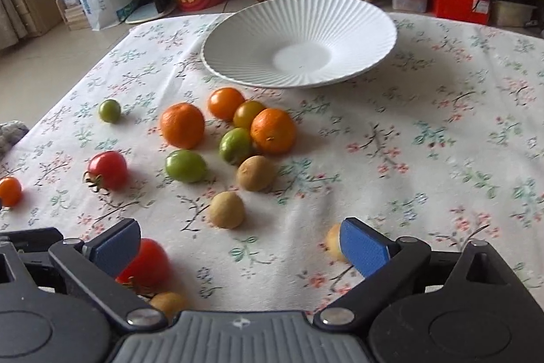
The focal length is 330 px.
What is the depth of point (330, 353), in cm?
4.6
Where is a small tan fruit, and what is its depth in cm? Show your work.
Pixel: (226, 210)
Opposite edges: (226, 191), (226, 228)
Size in the image = 228 - 191 = 37 px
Physical size ≈ 2.6 cm
Distance = focal length × physical size / size in the image = 330 × 2.6 / 37 = 23.2 cm
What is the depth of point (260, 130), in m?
0.264
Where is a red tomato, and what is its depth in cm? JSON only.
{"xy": [106, 171], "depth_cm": 27.1}
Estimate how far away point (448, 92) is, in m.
0.288
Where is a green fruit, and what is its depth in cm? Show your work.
Pixel: (187, 166)
Opposite edges: (165, 161), (207, 171)
Size in the image = √((207 - 165)² + (171 - 161)²) = 43 px
Physical size ≈ 3.5 cm
Distance = focal length × physical size / size in the image = 330 × 3.5 / 43 = 26.9 cm
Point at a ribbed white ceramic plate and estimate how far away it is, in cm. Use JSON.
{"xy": [309, 40], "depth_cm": 38.0}
